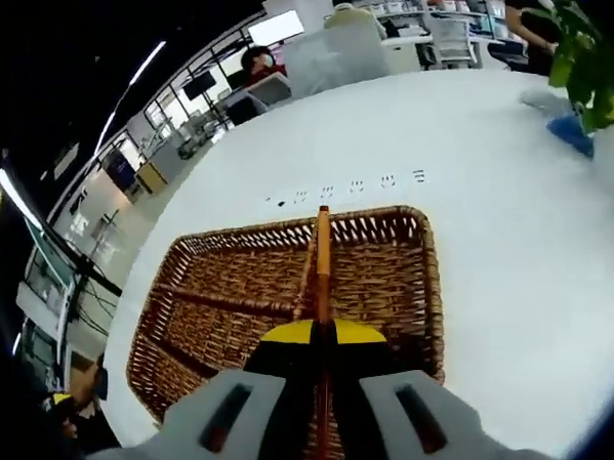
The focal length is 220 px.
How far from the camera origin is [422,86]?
43.0 cm

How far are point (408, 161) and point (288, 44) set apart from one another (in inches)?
34.90

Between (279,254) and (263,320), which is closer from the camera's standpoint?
(263,320)

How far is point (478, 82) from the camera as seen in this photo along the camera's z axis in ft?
1.183

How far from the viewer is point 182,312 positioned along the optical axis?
263 millimetres

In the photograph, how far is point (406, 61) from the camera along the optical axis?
1698mm

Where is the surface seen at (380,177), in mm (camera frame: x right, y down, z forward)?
(98, -69, 270)

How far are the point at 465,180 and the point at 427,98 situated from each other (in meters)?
0.306

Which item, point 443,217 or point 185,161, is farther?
point 185,161

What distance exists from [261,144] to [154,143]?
17.383 feet

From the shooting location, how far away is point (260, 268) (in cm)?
25.1

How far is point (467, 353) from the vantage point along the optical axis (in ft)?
0.372

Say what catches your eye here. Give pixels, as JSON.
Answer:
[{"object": "green plant", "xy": [587, 57]}, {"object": "basket", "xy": [236, 296]}]

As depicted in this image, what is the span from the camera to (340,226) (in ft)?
0.647

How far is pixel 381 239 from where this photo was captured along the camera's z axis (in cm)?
20.1

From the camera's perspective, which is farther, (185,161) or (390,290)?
(185,161)

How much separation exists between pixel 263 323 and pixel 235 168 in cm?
41.1

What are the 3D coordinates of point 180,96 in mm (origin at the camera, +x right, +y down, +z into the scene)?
(-3220, -3263, 3956)
